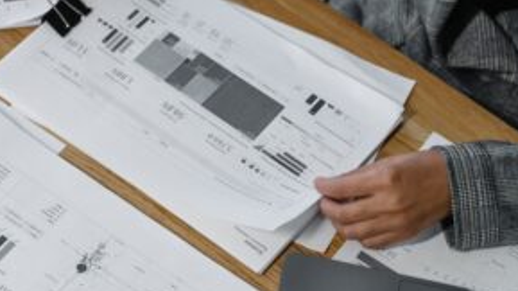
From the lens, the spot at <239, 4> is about 1.4 m away.
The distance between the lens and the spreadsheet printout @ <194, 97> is 1.4 m.
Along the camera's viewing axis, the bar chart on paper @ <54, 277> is 1.3 m out.
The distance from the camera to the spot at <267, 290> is 1.3 m.
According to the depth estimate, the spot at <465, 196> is 1.3 m from the camera.
